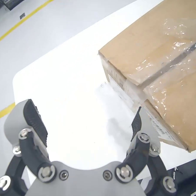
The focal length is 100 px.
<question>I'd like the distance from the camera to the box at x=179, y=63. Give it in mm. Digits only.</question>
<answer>183</answer>
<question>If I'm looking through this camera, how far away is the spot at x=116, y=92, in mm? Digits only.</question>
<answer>366</answer>
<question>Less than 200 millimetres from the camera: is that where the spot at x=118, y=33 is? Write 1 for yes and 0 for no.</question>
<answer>0</answer>
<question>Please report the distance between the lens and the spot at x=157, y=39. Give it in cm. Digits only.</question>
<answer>20.5</answer>
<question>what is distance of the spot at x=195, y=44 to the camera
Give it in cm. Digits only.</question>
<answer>18.5</answer>
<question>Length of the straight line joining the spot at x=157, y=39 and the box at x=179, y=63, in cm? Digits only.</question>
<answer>6.3</answer>
